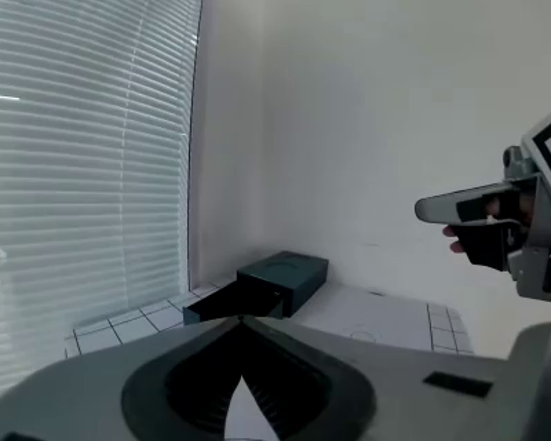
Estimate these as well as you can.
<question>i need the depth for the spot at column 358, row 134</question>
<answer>That's 557 mm.</answer>
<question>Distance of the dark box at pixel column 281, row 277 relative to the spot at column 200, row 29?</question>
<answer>Straight line: 690 mm.</answer>
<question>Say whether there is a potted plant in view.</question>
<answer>No, there's no potted plant.</answer>
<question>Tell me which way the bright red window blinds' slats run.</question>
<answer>The blinds are white, not red; their slats run horizontally.</answer>
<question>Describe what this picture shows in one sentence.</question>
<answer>A wrist or hand-held gripper camera looks over a white surface with black grid lines, where a dark box and an open dark container sit near a white wall and a window with closed blinds, while part of another gripper held by a hand shows at the right.</answer>
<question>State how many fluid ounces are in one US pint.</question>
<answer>16 fluid ounces</answer>
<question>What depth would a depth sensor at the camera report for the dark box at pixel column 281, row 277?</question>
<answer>I'd say 453 mm.</answer>
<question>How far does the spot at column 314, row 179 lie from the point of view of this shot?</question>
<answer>Somewhere near 623 mm.</answer>
